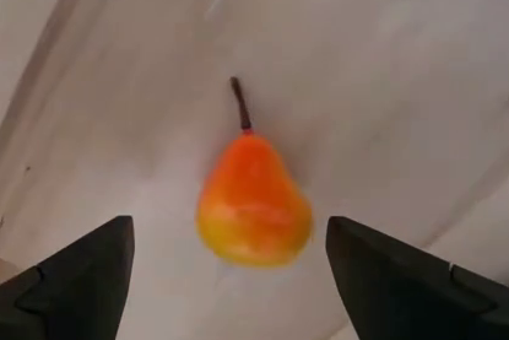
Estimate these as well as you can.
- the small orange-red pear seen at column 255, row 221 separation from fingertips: 1.6 centimeters
